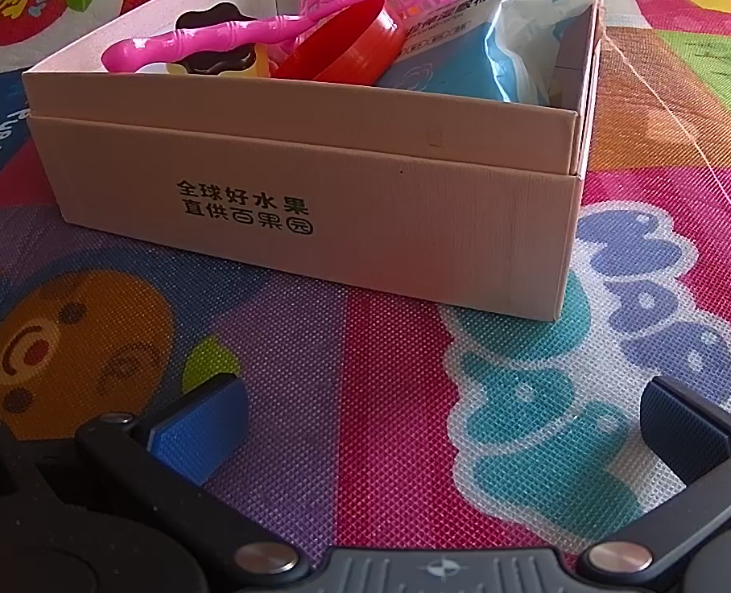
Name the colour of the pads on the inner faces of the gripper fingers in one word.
Blue
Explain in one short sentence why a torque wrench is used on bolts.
It tightens bolts to a set torque so they are neither too loose nor overtightened.
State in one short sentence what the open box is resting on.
The open box is resting on a colourful cartoon-print mat.
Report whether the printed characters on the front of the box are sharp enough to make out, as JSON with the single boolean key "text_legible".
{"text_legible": true}
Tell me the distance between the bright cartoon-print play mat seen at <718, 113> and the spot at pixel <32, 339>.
About 32.9 centimetres.
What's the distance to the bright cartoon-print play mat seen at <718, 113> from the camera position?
About 26.5 centimetres.
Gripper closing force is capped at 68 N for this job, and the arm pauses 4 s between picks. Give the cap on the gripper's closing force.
68 N
